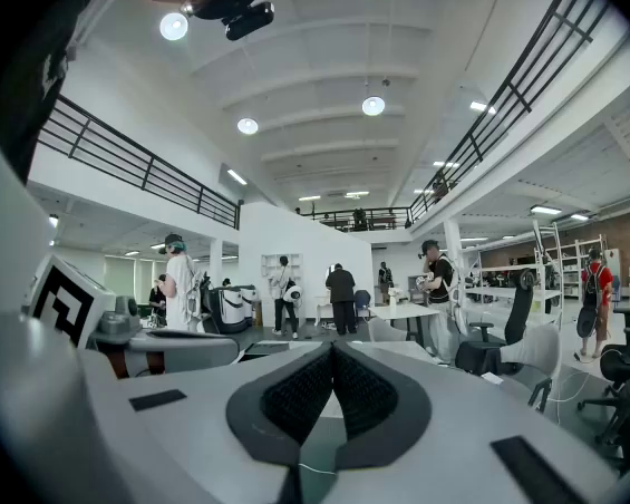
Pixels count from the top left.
### Which one is closer up, the point at column 190, row 182 or the point at column 205, row 180?
point at column 190, row 182

### Give the depth of the point at column 438, row 342 relative to the camera. Use feet. Round it. Leave out the unit.
5

### From the camera, how far is the point at column 252, row 171 (feet)? Round it. Leave out the unit.
20

